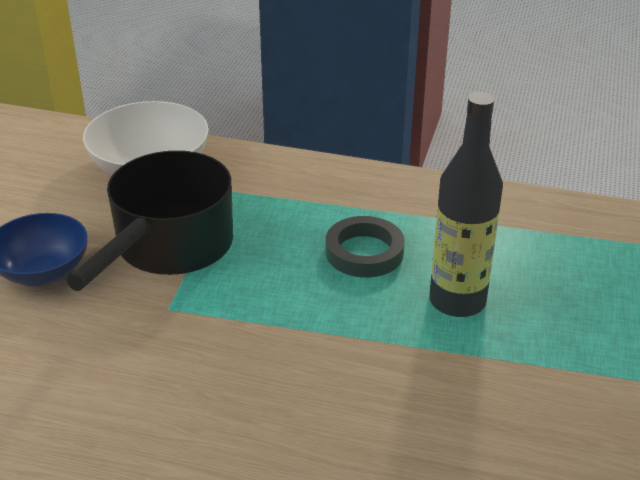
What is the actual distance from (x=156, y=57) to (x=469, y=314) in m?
2.835

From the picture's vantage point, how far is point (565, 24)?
4094 millimetres

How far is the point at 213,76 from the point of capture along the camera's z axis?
3719 millimetres

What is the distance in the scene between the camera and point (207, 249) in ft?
4.354

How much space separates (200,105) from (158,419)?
8.301 feet

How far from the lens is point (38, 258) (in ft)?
4.436

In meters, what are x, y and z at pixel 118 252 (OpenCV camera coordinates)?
(-0.250, 0.015, 1.206)

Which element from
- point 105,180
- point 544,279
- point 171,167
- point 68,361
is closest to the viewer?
point 68,361

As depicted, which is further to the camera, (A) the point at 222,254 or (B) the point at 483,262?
(A) the point at 222,254

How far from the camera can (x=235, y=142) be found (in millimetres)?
1603

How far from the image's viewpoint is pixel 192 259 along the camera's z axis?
1322 millimetres

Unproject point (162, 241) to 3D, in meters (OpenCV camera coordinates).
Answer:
(-0.209, 0.002, 1.294)

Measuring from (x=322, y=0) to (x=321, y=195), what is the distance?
124.1cm

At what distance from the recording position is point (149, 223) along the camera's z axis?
127.7cm

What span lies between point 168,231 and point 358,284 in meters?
0.264

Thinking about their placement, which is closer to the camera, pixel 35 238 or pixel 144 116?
pixel 35 238

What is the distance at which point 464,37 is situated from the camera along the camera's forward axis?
3.993 meters
